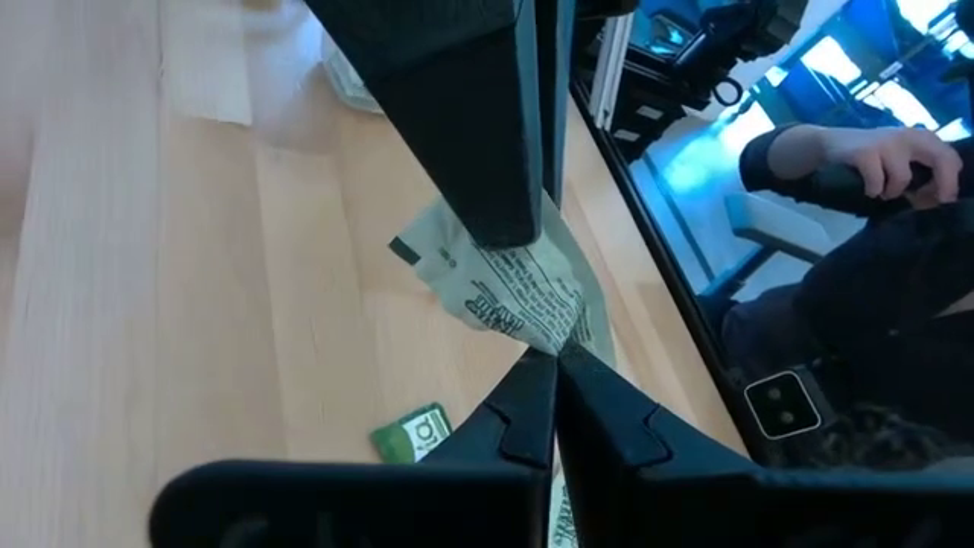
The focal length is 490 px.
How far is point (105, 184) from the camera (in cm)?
22.9
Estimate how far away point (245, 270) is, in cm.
24.4
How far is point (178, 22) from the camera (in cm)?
30.4
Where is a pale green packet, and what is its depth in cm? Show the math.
Pixel: (518, 289)
Opposite edges: (475, 328), (574, 240)
Apparent size = sqrt((574 - 475)^2 + (328 - 240)^2) = 132 px
Actual size: about 2.8 cm
Depth = focal length * actual size / apparent size = 490 * 2.8 / 132 = 10.4 cm
